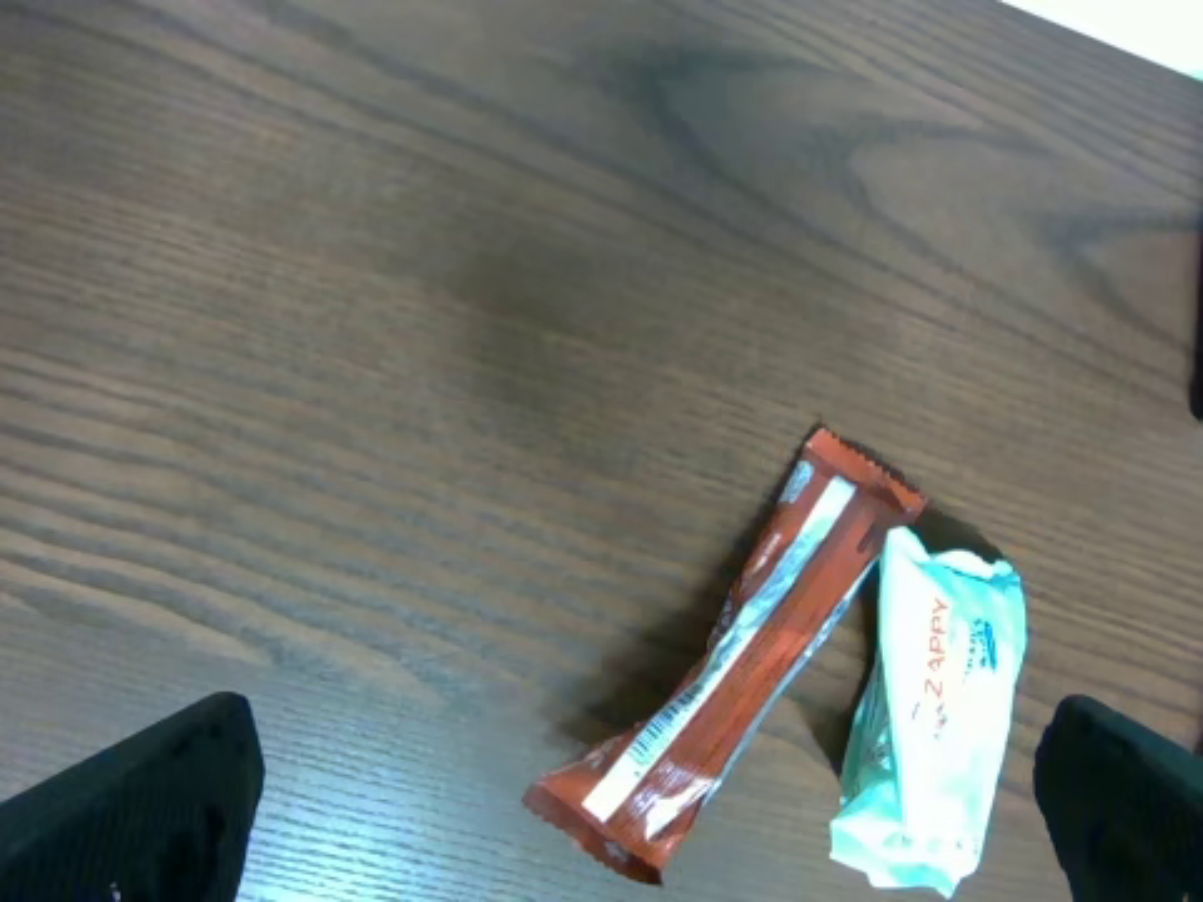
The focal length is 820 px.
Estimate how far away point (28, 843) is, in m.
0.062
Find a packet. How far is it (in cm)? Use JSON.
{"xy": [622, 800], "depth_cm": 25.3}
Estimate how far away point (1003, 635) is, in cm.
28.6
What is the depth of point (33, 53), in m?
0.287
